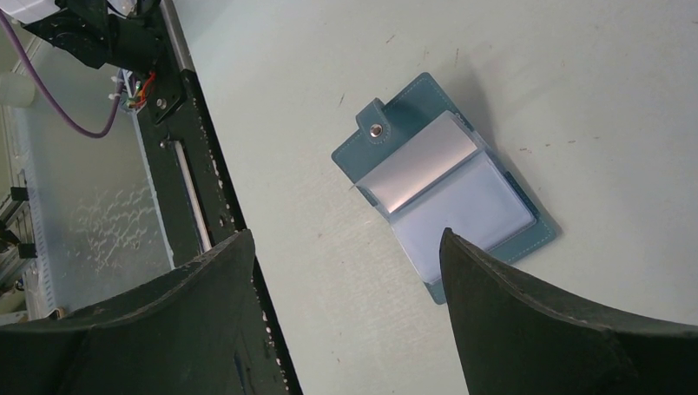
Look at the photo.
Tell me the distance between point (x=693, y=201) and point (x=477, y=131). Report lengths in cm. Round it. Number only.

14

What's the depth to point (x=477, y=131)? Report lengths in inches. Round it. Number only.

12

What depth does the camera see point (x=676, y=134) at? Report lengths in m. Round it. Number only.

0.23

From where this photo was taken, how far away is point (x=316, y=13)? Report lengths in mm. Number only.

389

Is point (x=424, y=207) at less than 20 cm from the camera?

no

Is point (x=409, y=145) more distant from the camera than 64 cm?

no

